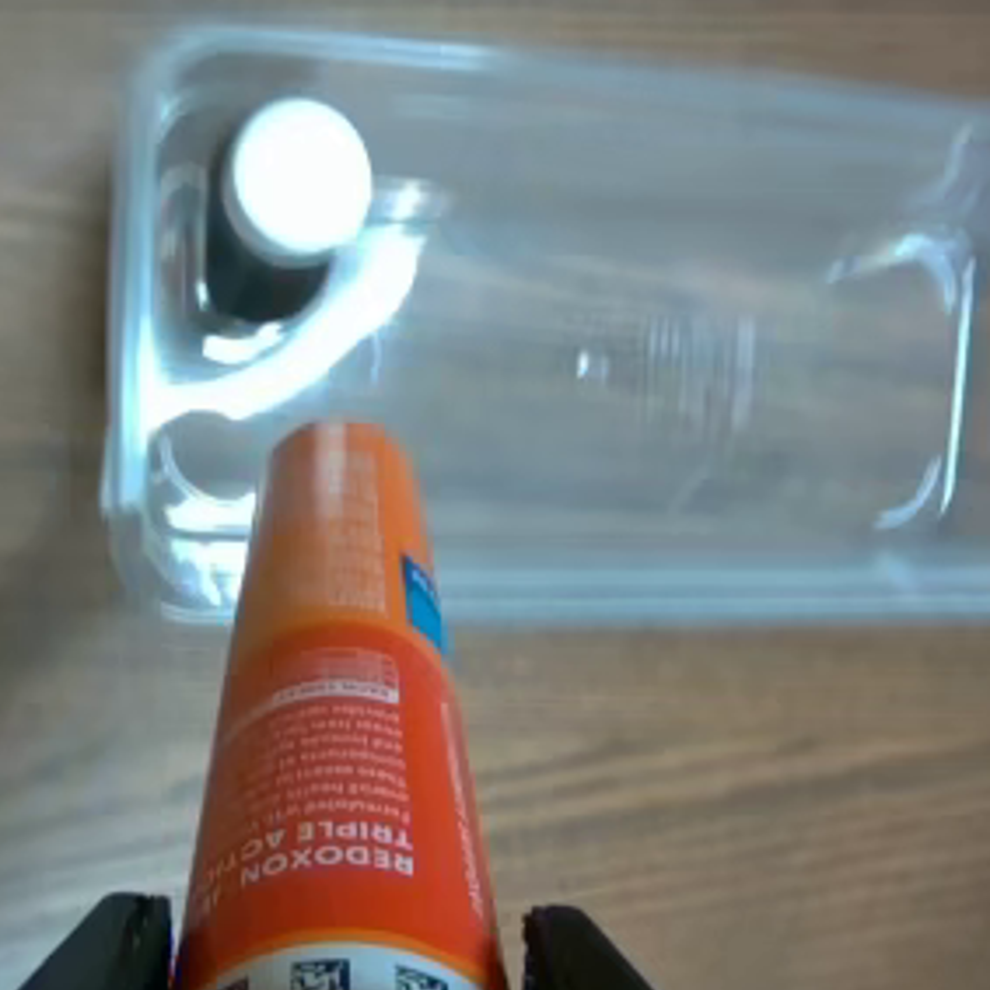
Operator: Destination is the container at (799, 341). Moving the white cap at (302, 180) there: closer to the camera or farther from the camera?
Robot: farther
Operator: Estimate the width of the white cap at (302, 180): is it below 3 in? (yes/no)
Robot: Yes.
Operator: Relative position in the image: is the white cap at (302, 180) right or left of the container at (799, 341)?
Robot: left
